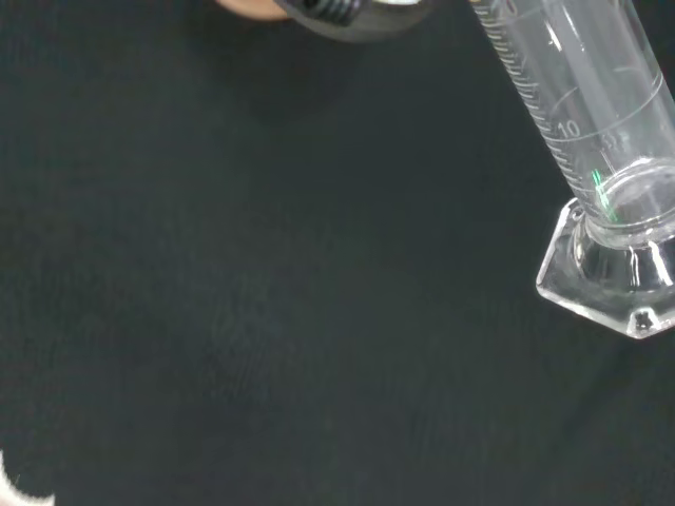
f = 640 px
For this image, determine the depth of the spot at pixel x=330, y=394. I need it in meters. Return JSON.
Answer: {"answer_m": 0.313}
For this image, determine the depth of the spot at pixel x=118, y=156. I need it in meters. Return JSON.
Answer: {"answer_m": 0.310}
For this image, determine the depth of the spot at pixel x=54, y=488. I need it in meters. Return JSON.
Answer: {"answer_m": 0.323}
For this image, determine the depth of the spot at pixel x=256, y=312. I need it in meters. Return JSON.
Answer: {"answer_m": 0.312}
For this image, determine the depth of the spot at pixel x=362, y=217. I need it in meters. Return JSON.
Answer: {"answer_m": 0.306}
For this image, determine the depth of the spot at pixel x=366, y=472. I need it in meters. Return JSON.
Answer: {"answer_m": 0.314}
